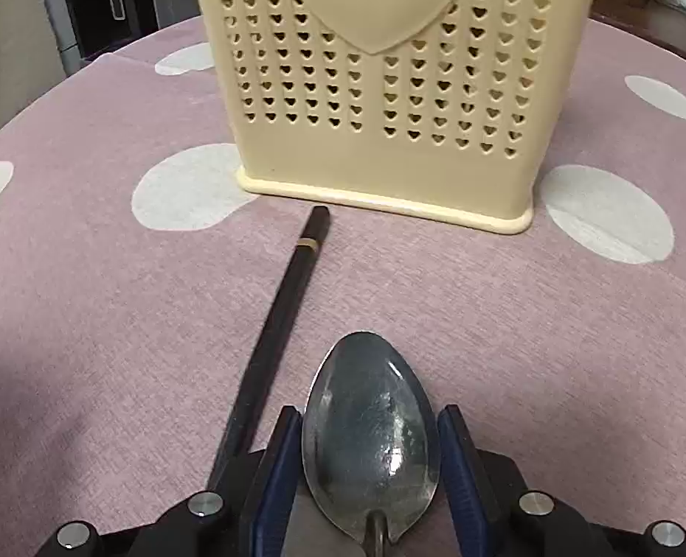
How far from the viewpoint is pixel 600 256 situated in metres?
0.17

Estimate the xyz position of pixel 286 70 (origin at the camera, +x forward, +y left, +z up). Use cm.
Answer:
(15.6, 2.2, 7.8)

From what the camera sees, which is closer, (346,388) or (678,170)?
(346,388)

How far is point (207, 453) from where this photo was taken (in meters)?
0.12

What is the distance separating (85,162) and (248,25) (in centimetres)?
15.7

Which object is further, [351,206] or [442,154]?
[351,206]

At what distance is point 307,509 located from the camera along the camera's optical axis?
11.2 centimetres

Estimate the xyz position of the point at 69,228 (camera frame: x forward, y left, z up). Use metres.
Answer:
(0.197, 0.137, 0.027)

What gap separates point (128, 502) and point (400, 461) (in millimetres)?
82

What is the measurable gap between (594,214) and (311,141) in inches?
5.12

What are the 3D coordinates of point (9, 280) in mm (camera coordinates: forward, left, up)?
(177, 163, 2)

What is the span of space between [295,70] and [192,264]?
84 millimetres

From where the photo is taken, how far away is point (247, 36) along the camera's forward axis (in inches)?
5.66

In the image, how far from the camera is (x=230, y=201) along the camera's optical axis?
0.650ft

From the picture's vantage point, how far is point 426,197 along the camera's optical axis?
0.18 metres

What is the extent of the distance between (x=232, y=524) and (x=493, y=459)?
0.193ft

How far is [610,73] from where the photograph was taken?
30.0cm

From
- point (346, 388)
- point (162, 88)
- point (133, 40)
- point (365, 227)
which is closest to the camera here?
point (346, 388)

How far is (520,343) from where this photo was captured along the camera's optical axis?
14.3 centimetres

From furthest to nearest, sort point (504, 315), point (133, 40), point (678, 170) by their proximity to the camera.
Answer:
point (133, 40), point (678, 170), point (504, 315)

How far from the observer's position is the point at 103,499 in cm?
11.3

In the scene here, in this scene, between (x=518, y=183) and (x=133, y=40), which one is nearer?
(x=518, y=183)

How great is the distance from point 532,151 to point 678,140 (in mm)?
186
